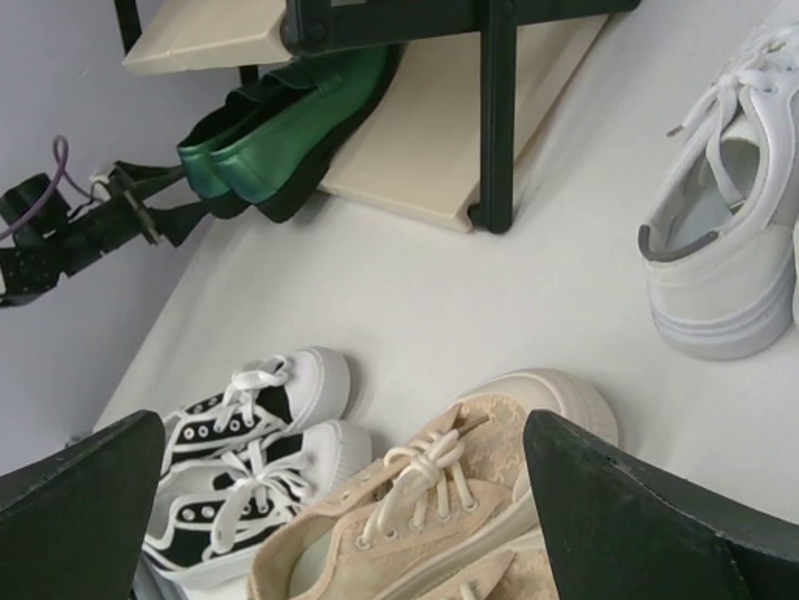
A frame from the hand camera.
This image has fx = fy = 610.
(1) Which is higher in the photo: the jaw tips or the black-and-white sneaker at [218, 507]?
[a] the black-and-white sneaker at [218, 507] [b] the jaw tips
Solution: [b]
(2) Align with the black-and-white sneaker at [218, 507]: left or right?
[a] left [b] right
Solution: [a]
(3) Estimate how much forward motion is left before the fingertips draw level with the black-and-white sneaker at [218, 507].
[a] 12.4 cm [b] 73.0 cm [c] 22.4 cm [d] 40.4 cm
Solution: [a]
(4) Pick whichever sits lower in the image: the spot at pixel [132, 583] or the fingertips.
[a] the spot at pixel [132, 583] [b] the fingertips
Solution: [a]
